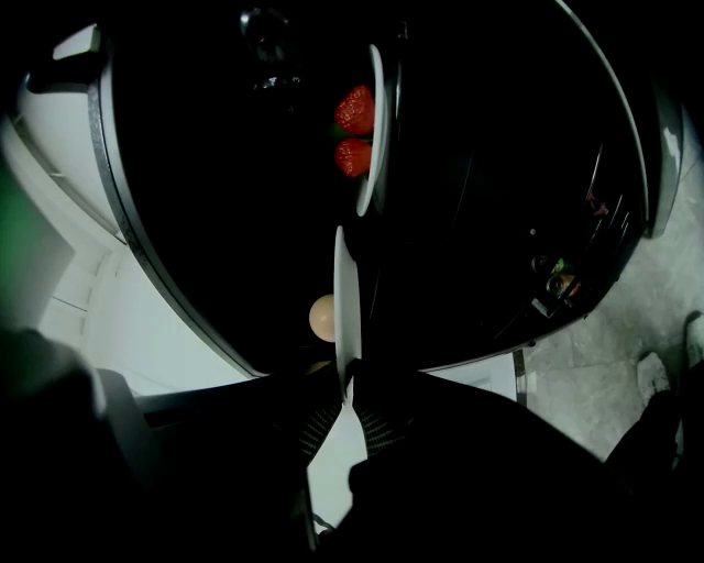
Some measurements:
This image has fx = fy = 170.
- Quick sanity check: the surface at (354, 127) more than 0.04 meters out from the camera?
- yes
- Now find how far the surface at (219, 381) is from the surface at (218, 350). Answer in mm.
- about 611 millimeters
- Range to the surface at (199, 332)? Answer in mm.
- about 119 millimeters
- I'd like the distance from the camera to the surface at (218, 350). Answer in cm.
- about 14.0 centimeters
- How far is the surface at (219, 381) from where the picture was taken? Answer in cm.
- about 49.2 centimeters
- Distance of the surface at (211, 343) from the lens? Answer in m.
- about 0.132 meters
